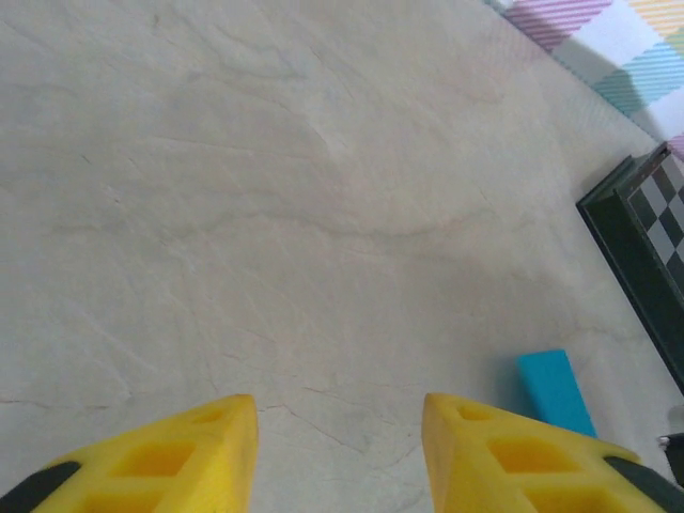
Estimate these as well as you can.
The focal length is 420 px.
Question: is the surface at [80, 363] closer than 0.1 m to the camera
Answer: nope

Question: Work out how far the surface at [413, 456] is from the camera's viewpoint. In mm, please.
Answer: From the viewpoint of this photo, the surface at [413, 456] is 275 mm away.

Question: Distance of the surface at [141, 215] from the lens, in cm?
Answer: The surface at [141, 215] sits 23.2 cm from the camera.

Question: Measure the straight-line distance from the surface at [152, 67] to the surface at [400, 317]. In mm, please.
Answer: The distance of the surface at [152, 67] from the surface at [400, 317] is about 231 mm.

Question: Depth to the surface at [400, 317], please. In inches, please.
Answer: The camera sees the surface at [400, 317] at a depth of 11.8 in.

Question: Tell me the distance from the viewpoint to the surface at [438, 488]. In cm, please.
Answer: The depth of the surface at [438, 488] is 8.4 cm.

